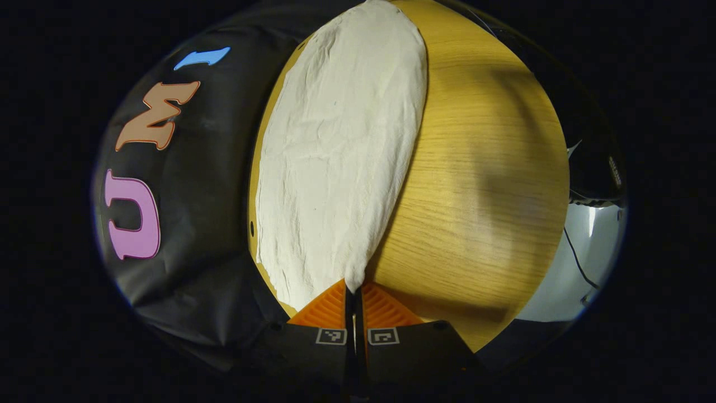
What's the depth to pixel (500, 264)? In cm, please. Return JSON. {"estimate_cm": 6.6}
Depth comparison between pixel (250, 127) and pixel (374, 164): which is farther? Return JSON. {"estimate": "pixel (250, 127)"}
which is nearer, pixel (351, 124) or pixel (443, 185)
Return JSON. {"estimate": "pixel (443, 185)"}
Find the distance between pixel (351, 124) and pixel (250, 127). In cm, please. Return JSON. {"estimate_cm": 58.5}
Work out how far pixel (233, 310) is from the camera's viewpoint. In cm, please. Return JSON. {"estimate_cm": 42.1}
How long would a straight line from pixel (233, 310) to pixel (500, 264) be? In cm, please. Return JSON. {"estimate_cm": 74.4}
